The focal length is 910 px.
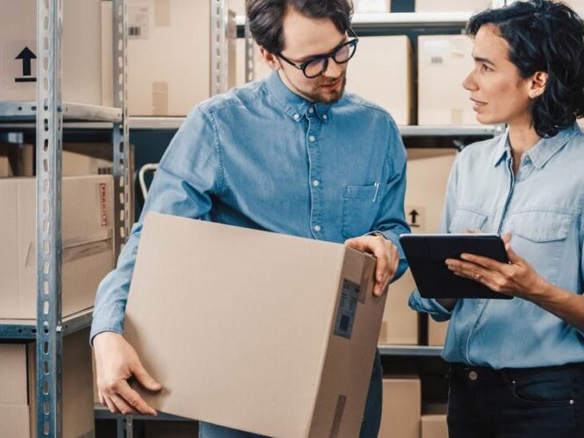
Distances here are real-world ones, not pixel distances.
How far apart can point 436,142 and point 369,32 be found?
49 centimetres

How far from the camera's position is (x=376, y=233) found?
1.34m

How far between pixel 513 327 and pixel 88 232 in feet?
3.26

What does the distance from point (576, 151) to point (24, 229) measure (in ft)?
3.74

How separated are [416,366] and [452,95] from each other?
1073mm

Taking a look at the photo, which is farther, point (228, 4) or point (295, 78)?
point (228, 4)

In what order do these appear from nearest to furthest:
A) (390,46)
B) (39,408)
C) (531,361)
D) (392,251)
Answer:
(392,251) < (531,361) < (39,408) < (390,46)

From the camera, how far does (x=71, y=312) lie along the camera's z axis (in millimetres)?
2008

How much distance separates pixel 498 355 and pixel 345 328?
0.46 meters

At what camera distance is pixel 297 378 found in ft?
3.82

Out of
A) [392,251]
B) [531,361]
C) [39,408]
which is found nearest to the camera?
[392,251]

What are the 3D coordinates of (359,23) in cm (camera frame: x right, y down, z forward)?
(24, -69, 319)

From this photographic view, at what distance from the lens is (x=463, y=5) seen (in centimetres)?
311

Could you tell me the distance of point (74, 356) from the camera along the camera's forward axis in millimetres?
2147

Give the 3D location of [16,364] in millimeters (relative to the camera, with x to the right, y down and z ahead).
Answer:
(-592, 314, 1985)

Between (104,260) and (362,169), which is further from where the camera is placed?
(104,260)

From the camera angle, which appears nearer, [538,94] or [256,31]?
[256,31]

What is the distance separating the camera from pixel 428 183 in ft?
10.2

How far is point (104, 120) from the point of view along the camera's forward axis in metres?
2.16

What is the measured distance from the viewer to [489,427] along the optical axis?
156cm

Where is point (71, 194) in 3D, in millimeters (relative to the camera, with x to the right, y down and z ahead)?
(-472, -54, 1973)

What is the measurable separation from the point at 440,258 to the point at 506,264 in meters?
0.10

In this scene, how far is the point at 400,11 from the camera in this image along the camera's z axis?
3707 millimetres
